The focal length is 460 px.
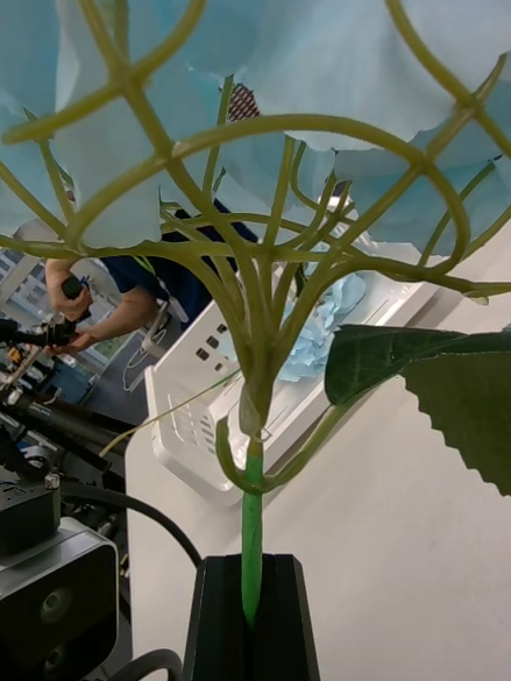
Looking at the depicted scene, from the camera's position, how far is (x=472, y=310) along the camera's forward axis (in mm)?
465

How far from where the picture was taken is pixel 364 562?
0.375m

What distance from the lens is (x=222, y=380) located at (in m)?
0.727

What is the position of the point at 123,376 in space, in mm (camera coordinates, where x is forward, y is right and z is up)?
(4361, -1265, -346)

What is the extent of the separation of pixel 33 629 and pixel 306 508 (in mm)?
367

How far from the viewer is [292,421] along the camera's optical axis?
49.5 centimetres

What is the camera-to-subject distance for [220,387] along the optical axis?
2.408 ft

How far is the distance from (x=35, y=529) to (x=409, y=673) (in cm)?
28.8

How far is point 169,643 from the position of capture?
1.580ft

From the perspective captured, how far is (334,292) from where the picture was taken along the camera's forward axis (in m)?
0.584

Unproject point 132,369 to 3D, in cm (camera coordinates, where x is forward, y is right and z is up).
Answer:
(430.0, -116.9, -27.5)

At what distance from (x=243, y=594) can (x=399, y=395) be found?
1.343 ft

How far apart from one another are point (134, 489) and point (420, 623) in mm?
560

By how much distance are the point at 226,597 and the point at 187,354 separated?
0.639 m

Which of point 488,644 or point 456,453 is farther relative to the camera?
point 456,453

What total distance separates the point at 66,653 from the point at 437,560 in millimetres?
284

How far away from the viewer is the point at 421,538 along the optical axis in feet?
1.160

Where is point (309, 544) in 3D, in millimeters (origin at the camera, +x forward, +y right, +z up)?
(430, 50, -192)

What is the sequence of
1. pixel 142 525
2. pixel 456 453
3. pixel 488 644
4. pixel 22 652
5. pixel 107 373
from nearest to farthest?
pixel 22 652
pixel 488 644
pixel 456 453
pixel 142 525
pixel 107 373

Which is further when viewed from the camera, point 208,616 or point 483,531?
point 483,531

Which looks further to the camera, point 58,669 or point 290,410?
point 290,410

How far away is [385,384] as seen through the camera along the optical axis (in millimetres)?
488

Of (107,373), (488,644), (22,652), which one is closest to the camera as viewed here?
(22,652)
